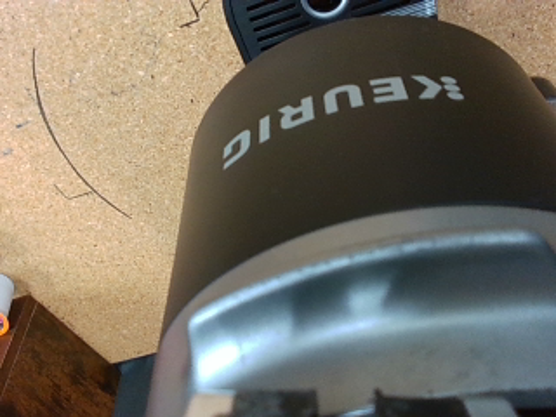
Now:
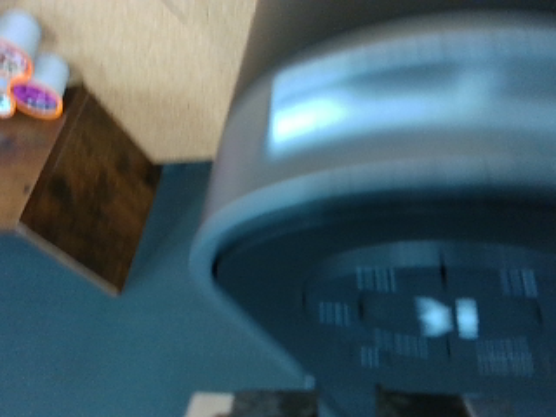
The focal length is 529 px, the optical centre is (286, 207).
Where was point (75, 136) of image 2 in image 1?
[23, 352]
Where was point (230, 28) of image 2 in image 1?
[174, 215]
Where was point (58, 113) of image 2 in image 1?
[3, 331]
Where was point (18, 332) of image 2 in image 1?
out of view
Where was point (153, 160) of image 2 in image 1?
[111, 358]
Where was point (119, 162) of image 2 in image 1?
[73, 371]
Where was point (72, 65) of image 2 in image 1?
[16, 276]
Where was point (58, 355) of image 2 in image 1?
out of view
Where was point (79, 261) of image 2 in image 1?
out of view
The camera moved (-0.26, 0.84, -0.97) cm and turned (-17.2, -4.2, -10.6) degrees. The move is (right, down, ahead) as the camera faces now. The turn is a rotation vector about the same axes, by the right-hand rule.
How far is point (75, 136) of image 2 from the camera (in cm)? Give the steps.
Match in image 1: (23, 352)
Lens distortion: small
Without the rotation = (23, 352) rotated by (17.2, 4.2, 10.6) degrees = (68, 144)
Disparity in y = 144 - 136 = 8 px, too small to triangulate
Depth by eye ≈ 52.8 cm
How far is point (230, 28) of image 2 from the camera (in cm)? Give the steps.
Match in image 1: (174, 215)
Lens distortion: small
Without the rotation = (174, 215) rotated by (17.2, 4.2, 10.6) degrees = (225, 35)
Disparity in y = 35 - 28 = 7 px, too small to triangulate
Depth by eye ≈ 45.2 cm
